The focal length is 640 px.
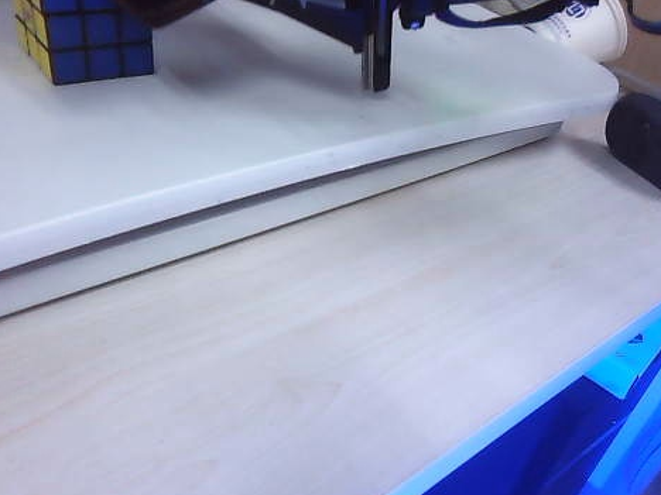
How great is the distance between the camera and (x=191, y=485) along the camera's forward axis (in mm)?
250

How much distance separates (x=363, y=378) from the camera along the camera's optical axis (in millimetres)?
304

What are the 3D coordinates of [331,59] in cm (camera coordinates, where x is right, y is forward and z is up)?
(0.1, 45.2, 13.0)

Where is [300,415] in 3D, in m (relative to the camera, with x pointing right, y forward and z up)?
(-0.013, 0.282, -0.074)

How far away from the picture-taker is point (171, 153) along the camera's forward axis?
33.0cm

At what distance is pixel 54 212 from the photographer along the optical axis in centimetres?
28.0

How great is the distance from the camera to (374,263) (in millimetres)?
376

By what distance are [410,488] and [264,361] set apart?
89 mm

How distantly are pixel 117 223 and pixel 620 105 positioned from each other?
39.9 centimetres

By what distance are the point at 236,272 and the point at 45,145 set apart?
110 mm

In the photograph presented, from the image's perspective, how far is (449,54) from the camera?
1.620ft

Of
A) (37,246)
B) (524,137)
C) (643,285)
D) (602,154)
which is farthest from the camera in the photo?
(602,154)

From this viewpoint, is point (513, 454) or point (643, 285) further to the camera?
point (513, 454)

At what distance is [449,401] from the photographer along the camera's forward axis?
0.300 m

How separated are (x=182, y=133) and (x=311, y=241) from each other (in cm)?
9.5

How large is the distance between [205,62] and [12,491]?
0.904 ft

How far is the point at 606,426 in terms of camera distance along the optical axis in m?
0.814

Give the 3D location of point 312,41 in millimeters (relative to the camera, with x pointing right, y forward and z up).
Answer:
(-12, 473, 149)

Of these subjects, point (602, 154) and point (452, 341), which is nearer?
point (452, 341)

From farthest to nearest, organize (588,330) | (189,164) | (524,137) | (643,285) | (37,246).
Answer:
1. (524,137)
2. (643,285)
3. (588,330)
4. (189,164)
5. (37,246)

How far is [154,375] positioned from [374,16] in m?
0.213

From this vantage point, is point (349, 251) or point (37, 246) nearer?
point (37, 246)

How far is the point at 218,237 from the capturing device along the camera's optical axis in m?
0.356
